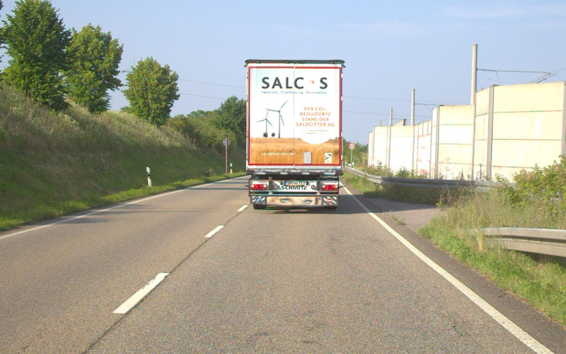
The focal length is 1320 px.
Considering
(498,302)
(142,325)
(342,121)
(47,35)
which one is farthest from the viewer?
(47,35)

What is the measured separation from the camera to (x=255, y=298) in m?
14.2

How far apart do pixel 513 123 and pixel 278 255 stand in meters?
30.5

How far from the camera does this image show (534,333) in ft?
37.7

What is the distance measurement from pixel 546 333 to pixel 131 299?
4539 mm

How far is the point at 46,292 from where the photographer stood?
14.6 metres

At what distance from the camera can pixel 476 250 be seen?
1887 centimetres

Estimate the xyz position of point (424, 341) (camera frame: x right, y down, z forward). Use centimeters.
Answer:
(117, 135, 1097)

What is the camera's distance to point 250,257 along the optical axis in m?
19.8

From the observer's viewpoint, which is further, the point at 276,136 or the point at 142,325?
the point at 276,136

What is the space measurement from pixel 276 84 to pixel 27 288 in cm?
1959

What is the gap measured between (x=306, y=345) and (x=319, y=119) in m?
23.5

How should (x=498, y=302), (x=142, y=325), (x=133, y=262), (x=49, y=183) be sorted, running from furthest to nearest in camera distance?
(x=49, y=183) → (x=133, y=262) → (x=498, y=302) → (x=142, y=325)

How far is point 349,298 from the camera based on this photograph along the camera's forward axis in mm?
14285

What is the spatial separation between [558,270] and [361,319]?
4380mm

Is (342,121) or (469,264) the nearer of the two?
(469,264)

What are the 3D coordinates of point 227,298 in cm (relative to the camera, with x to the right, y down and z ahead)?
(-59, 130, 1421)

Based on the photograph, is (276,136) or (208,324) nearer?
(208,324)

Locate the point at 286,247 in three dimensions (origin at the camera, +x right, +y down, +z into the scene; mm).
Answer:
(62, 1153, 21988)

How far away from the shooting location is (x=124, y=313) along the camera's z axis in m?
12.7

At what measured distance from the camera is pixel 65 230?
2552cm

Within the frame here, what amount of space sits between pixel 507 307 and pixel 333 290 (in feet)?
7.71

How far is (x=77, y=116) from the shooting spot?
66.4m
